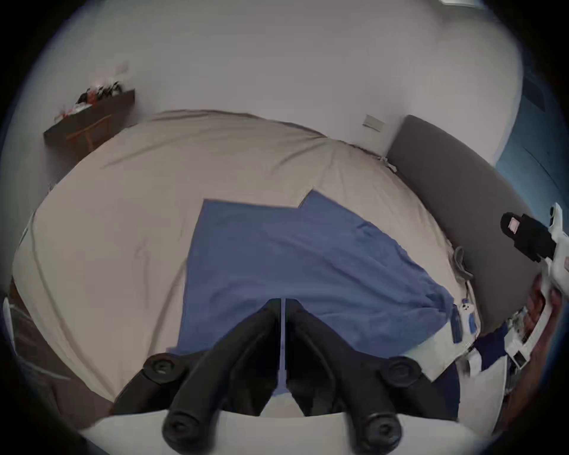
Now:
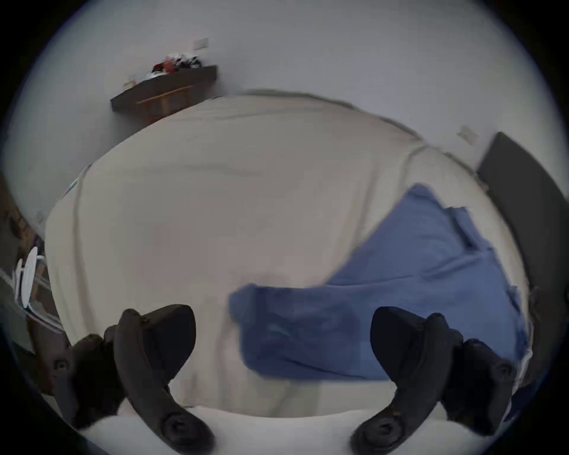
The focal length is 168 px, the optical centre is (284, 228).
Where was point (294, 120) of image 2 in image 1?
[188, 146]
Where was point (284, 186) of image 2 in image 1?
[165, 214]
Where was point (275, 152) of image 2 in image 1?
[164, 185]
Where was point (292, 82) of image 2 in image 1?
[201, 100]
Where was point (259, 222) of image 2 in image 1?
[148, 244]
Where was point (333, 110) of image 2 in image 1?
[231, 126]
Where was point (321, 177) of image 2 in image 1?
[194, 201]
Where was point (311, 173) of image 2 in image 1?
[187, 199]
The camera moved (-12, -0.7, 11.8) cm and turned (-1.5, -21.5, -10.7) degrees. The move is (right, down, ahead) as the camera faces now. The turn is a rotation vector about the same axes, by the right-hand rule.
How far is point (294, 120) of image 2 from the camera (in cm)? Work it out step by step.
Same point in image 1: (188, 146)
Lens distortion: too large to triangulate
Estimated depth: about 50.0 cm
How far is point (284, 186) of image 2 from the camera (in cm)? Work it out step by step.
Same point in image 1: (165, 214)
Lens distortion: too large to triangulate
Estimated depth: about 26.9 cm
